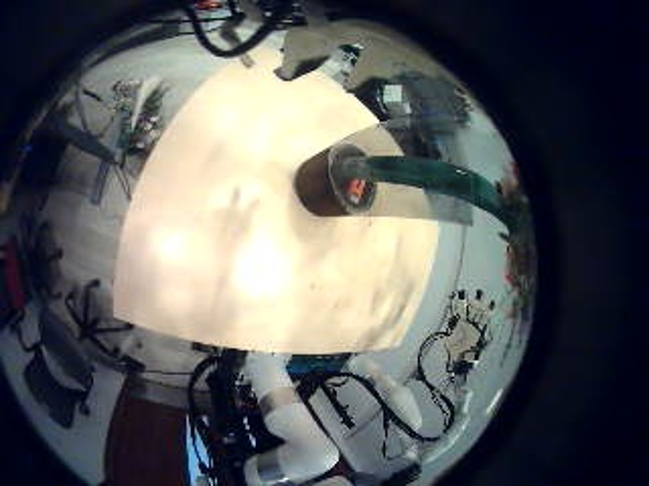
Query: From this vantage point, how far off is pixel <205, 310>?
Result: 0.264 m
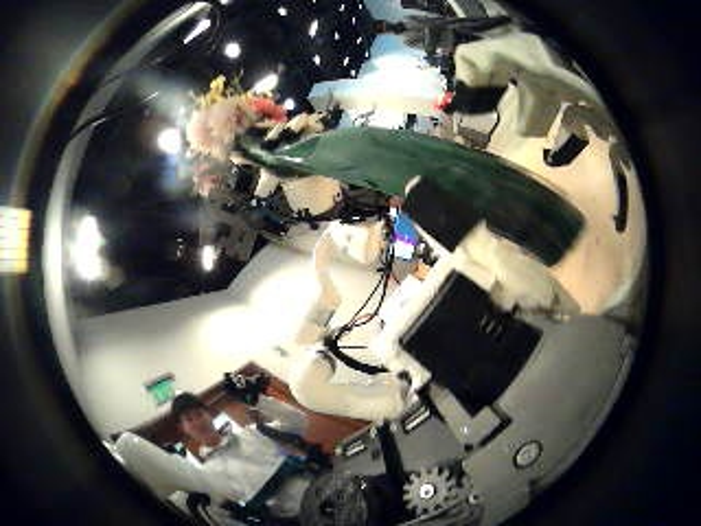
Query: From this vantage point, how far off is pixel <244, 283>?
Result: 2.564 m
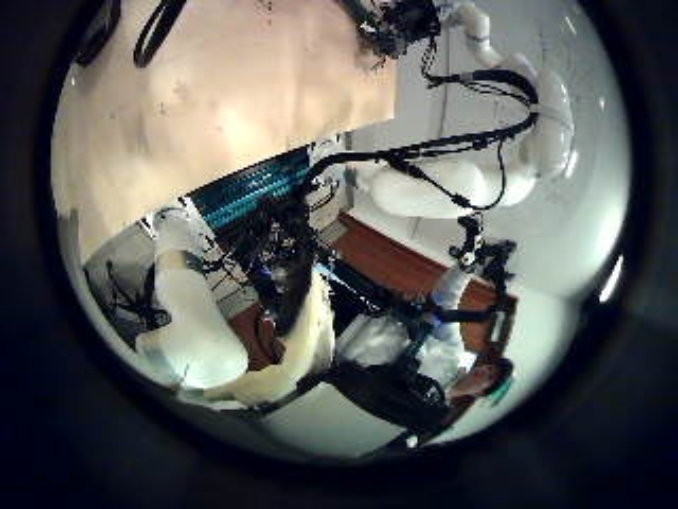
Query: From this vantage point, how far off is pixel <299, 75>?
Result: 0.325 m
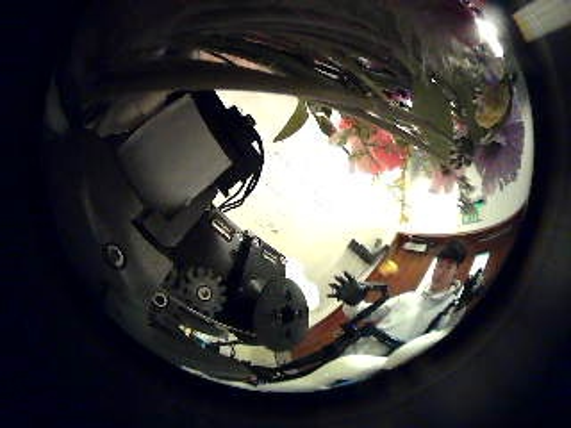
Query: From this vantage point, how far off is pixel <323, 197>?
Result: 1.245 m
